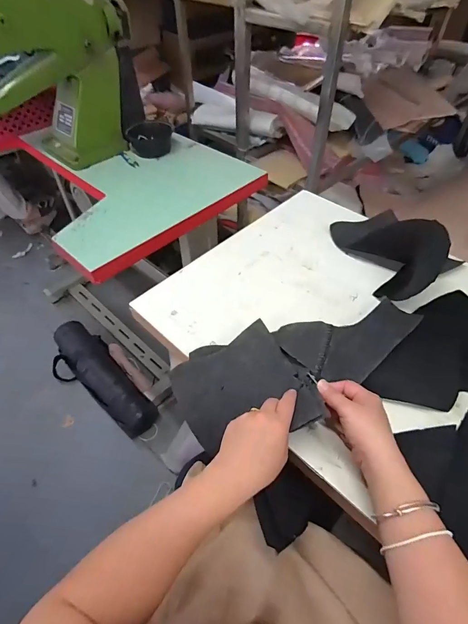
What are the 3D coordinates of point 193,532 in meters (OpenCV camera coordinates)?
(-0.042, 0.228, 0.359)

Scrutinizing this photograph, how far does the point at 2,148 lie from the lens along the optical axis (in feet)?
3.520

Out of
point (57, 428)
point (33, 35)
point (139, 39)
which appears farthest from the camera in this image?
point (139, 39)

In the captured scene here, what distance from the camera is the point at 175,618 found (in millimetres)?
459

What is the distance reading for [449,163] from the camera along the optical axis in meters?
1.994

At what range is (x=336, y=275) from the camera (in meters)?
0.666

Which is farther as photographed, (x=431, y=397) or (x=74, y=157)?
(x=74, y=157)

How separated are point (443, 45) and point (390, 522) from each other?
218.5cm

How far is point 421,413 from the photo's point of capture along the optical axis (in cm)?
49.9

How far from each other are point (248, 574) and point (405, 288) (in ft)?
1.636

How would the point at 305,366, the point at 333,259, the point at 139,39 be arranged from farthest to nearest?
the point at 139,39 > the point at 333,259 > the point at 305,366

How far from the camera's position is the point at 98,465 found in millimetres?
1303

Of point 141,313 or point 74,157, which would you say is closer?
point 141,313

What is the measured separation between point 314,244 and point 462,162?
1872 millimetres

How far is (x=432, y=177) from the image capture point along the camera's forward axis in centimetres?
194.3

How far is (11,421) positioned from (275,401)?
1.165 meters

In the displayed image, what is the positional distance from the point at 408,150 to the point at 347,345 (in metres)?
1.985

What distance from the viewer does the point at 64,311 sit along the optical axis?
1515 mm

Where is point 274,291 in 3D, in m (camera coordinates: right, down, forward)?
(0.074, -0.037, 0.644)

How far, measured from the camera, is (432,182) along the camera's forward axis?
6.228ft

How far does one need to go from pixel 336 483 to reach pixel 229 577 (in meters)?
0.211

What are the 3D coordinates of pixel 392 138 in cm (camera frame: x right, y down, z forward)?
(64.0, -70.0, 139.6)

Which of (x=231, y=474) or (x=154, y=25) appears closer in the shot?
(x=231, y=474)
